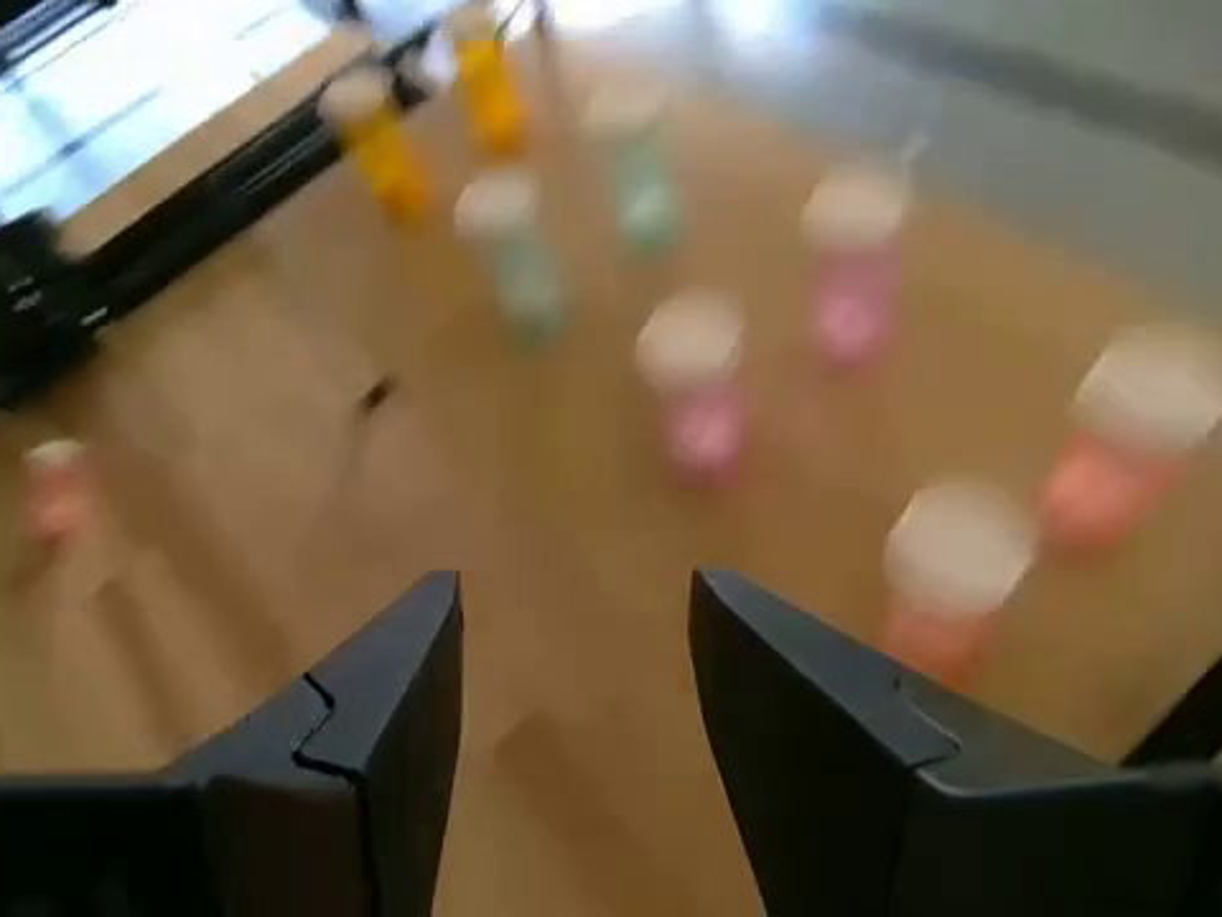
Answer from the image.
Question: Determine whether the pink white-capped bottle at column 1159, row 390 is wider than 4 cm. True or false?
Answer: false

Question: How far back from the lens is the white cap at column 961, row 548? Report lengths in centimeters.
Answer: 17.9

